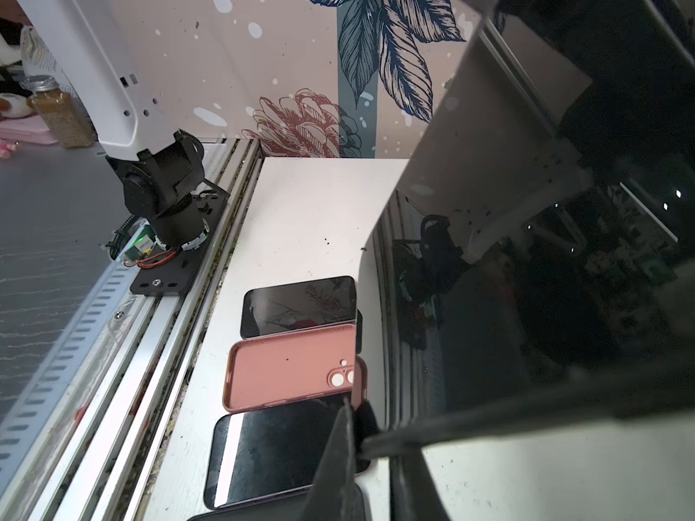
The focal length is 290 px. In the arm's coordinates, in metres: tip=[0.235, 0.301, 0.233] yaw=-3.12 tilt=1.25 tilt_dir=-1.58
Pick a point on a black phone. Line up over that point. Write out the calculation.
Black phone: pixel (269, 443)
Going straight down, the gripper lands at: (370, 423)
Error right in the image ≈ -0.079 m
Error up in the image ≈ 0.049 m, ignoring height (the point only appears below the landing spot because of the viewpoint)
Image right, in the arm's axes = (cos(yaw), sin(yaw)) = (cos(-3.12), sin(-3.12)) = (-1.000, -0.022)
Image up, in the arm's axes = (-sin(yaw), cos(yaw)) = (0.022, -1.000)
Move = error right × image right + error up × image up = -0.079 × (-1.000, -0.022) + 0.049 × (0.022, -1.000) = (0.080, -0.047) m
Goal = tip + move = (0.235, 0.301) + (0.080, -0.047) = (0.315, 0.254) m
Distance to move = √(0.080² + (-0.047)²) = 0.093 m
Lined up before the move (within 0.02 m)? 0.093 ≥ 0.02, so no
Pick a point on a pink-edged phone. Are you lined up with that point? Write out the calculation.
Pink-edged phone: pixel (283, 367)
Going straight down, the gripper lands at: (370, 423)
Error right in the image ≈ -0.079 m
Error up in the image ≈ 0.120 m
Image right, in the arm's axes = (cos(yaw), sin(yaw)) = (cos(-3.12), sin(-3.12)) = (-1.000, -0.022)
Image up, in the arm's axes = (-sin(yaw), cos(yaw)) = (0.022, -1.000)
Move = error right × image right + error up × image up = -0.079 × (-1.000, -0.022) + 0.120 × (0.022, -1.000) = (0.082, -0.118) m
Goal = tip + move = (0.235, 0.301) + (0.082, -0.118) = (0.317, 0.183) m
Distance to move = √(0.082² + (-0.118)²) = 0.144 m
Lined up (within 0.02 m)? 0.144 ≥ 0.02, so no
